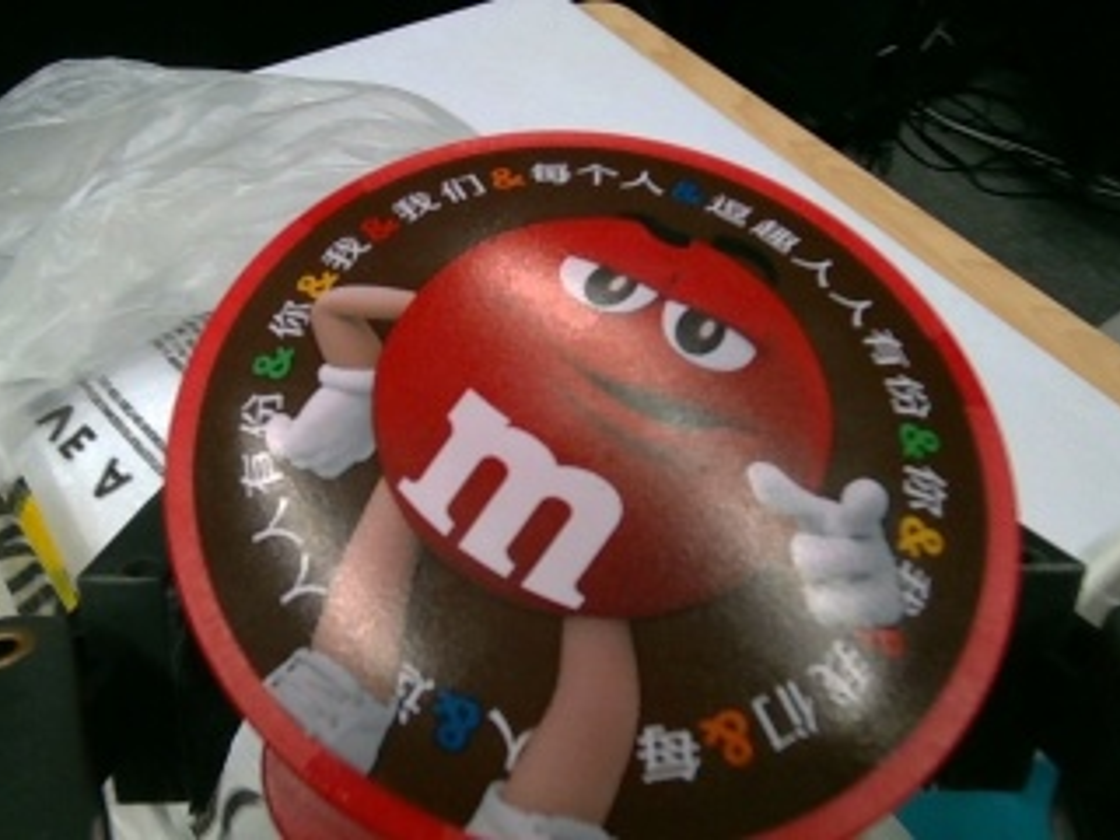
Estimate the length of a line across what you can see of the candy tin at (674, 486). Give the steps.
Physical size ≈ 5.8 cm
Edges: (169, 486), (1009, 486)
Apparent size = 1009 − 169 = 840 px
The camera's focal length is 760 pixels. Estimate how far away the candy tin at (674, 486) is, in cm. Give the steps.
Depth = focal length × physical size ÷ apparent size = 760 × 5.8 ÷ 840 = 5.2 cm
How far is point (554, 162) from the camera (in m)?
0.066
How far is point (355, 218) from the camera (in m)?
0.062
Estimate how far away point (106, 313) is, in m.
0.288
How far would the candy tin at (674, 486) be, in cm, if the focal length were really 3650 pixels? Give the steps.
Depth = focal length × physical size ÷ apparent size = 3650 × 5.8 ÷ 840 = 25.2 cm
